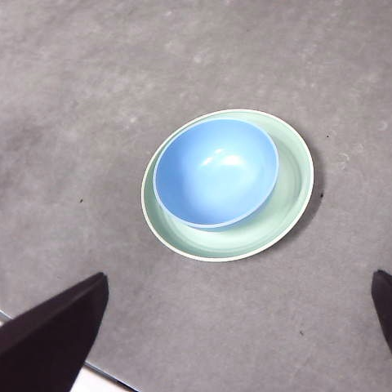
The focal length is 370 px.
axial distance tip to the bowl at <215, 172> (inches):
13.0
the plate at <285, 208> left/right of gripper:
right
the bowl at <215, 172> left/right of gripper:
left
